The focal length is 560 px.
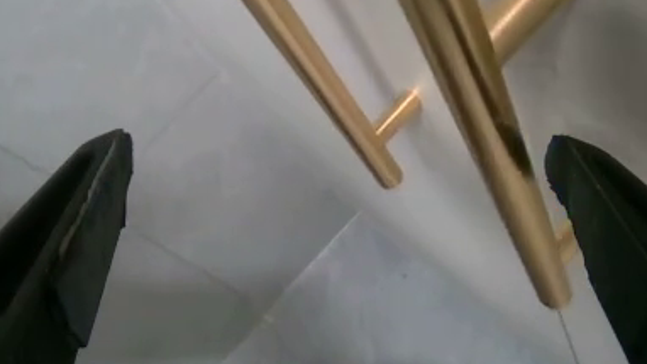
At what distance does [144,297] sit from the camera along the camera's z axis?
72.8 centimetres

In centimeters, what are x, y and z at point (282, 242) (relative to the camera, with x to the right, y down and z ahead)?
(-5.9, 8.6, 79.2)

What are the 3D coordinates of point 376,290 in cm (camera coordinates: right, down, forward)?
(7.9, 16.0, 83.2)

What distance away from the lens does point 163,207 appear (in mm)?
656

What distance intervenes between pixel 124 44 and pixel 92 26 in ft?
0.110

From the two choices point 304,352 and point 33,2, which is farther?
point 304,352

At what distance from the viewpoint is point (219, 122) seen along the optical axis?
61.7cm

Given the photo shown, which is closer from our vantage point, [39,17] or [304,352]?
[39,17]

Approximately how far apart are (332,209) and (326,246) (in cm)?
10.9

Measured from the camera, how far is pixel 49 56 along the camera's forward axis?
476 millimetres

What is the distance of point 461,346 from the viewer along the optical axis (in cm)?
73.5

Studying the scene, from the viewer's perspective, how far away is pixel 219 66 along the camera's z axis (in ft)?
1.898

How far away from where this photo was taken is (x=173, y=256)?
2.329 ft

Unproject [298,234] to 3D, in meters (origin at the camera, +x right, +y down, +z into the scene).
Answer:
(-0.035, 0.075, 0.801)

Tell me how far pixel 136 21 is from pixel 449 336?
0.550 m

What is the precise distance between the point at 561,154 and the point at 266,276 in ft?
2.355

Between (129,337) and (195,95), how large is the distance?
376 millimetres

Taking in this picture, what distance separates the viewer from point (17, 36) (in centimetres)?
45.4

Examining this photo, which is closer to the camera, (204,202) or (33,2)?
(33,2)

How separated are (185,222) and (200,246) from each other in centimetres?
4.8

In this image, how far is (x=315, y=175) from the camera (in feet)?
2.469
